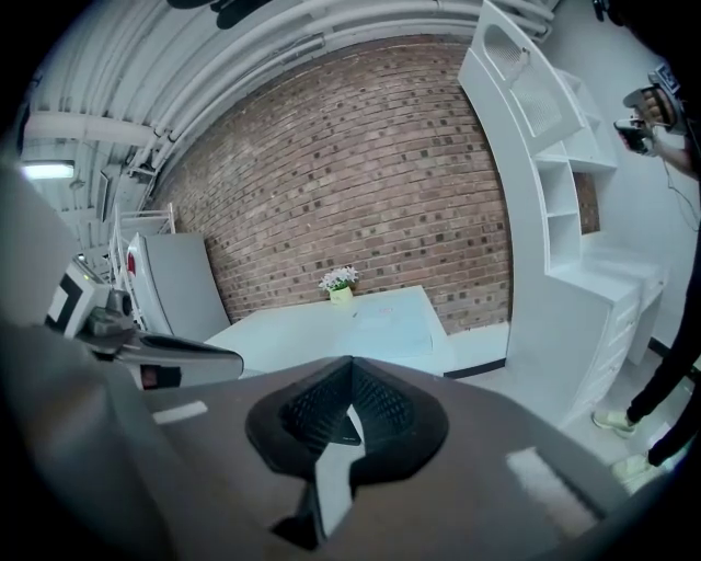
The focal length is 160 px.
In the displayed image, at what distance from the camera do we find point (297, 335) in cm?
66.4

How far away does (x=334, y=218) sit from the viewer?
2.963 feet

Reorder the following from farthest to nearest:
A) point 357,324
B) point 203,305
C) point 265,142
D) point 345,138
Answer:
point 203,305 → point 265,142 → point 345,138 → point 357,324

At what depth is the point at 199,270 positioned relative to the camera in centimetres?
104.5

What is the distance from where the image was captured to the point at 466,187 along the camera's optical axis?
71.7 cm

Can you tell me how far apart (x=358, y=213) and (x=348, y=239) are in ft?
0.510

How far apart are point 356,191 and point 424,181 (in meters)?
0.368

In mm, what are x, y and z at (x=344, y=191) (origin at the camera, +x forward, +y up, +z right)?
(855, 485, -43)

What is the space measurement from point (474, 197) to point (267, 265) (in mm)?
1338

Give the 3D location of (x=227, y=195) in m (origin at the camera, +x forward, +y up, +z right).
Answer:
(1.018, 0.640, -0.962)

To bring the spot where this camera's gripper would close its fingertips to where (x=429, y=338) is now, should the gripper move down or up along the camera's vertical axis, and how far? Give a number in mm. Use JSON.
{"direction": "down", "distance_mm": 115}

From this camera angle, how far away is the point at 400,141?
2.390 ft

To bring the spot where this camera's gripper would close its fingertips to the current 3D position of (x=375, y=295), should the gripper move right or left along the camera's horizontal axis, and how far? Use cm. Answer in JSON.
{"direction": "right", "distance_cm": 13.5}

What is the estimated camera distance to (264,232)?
3.345 ft

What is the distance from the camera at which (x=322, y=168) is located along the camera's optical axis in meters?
0.845

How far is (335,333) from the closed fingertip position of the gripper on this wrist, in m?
0.537

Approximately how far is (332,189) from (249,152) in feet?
2.434

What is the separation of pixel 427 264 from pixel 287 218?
0.876 metres

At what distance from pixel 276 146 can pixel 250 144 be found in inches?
10.38

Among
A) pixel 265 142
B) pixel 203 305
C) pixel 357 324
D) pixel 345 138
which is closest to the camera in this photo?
pixel 357 324

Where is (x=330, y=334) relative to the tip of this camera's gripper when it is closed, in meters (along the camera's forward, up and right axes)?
(0.510, -0.164, -0.078)

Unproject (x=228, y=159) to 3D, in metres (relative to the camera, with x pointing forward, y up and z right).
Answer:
(0.946, 0.933, -0.969)

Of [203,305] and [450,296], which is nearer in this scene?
[450,296]

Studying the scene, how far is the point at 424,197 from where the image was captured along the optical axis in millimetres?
781

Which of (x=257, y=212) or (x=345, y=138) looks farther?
(x=257, y=212)

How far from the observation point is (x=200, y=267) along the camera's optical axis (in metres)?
1.056

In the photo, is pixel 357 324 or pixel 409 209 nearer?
pixel 357 324
